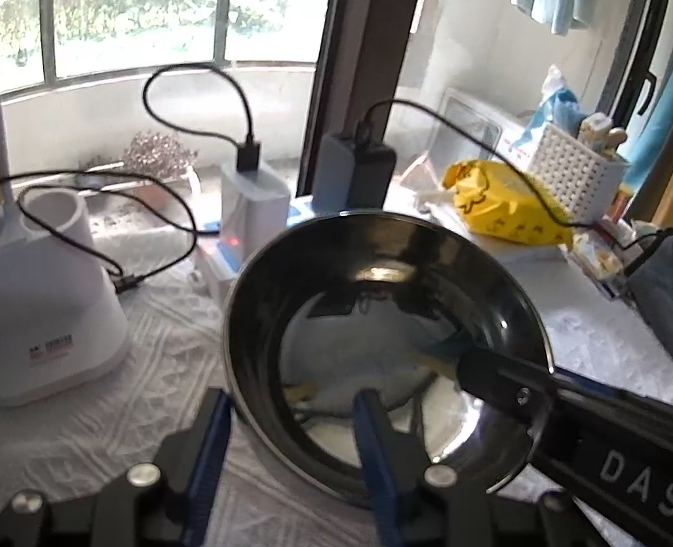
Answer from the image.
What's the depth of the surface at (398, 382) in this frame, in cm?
15.5cm
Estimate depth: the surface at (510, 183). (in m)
0.339m
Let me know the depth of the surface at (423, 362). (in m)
0.162m
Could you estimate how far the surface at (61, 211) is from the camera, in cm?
18.6cm
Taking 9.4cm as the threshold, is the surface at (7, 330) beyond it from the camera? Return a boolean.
True
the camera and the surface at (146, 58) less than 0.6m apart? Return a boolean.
False
